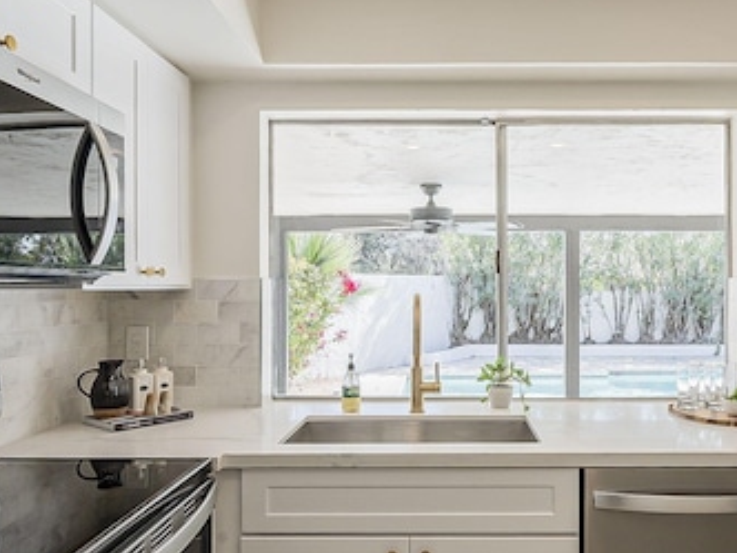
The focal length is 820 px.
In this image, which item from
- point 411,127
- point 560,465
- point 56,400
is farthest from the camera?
point 411,127

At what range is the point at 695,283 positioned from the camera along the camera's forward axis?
114 inches

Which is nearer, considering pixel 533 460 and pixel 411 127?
pixel 533 460

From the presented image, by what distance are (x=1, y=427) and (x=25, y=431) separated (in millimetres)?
131

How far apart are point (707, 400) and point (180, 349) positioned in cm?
175

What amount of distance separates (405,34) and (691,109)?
102cm

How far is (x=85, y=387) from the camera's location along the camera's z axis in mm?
2700

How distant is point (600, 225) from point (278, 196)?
118cm

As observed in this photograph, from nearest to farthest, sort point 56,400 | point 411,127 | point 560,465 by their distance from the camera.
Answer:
point 560,465, point 56,400, point 411,127

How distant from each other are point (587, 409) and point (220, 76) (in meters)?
1.64

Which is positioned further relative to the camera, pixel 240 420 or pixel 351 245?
pixel 351 245

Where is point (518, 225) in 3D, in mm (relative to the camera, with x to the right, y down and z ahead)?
(549, -186, 2968)

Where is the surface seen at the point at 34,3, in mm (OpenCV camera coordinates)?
(-664, -549, 1779)

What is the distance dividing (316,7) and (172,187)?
721mm

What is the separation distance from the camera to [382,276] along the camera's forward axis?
3033mm

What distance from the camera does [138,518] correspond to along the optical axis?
5.18 feet

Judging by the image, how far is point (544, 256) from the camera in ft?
9.73

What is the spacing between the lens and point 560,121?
9.62 ft

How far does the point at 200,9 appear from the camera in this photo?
2.17m

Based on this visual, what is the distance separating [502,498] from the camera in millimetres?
2044

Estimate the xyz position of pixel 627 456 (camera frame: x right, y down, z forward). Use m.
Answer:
(0.65, 0.45, 1.99)

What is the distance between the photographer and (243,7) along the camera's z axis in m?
2.42

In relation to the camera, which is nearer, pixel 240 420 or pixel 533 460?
pixel 533 460
